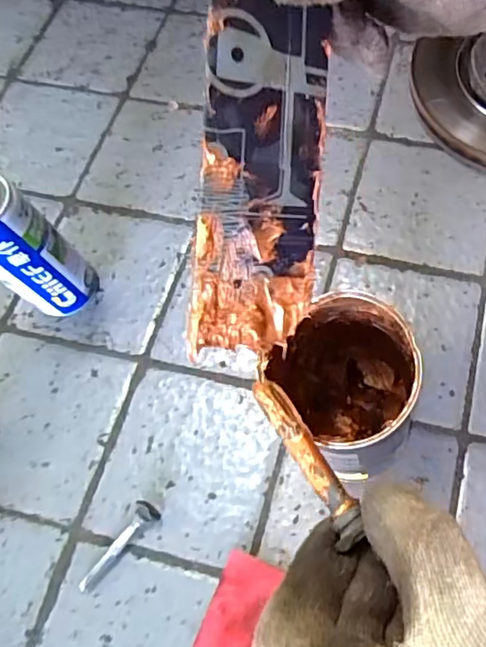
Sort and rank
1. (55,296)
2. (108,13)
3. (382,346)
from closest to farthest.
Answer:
(382,346)
(55,296)
(108,13)

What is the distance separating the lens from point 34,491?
556 millimetres

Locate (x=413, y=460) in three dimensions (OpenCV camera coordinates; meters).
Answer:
(0.150, 0.118, 0.485)

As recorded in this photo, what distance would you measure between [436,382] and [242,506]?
0.663ft

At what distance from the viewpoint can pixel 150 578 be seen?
1.662ft

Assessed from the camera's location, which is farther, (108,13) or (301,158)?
(108,13)

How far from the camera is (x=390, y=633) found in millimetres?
229

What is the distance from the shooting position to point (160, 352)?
58.0cm

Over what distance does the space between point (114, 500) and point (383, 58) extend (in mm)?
433

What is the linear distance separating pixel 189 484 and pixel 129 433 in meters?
0.07

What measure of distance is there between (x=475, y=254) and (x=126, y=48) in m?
0.52

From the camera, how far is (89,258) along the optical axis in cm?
63.7

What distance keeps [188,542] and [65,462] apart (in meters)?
0.14

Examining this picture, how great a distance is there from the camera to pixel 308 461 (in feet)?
0.80

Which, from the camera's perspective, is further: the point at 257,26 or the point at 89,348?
the point at 89,348

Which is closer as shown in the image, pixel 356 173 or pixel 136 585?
pixel 136 585

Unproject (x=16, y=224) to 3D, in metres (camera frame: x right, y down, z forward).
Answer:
(-0.174, -0.082, 0.488)

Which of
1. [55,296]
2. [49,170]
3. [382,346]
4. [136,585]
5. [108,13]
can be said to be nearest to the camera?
[382,346]

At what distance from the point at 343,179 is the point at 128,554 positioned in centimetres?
41.5

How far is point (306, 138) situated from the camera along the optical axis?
0.24m

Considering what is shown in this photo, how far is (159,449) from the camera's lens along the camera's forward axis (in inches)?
21.42

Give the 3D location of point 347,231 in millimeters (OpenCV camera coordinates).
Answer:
(113, -99, 583)

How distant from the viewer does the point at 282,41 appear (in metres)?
0.23
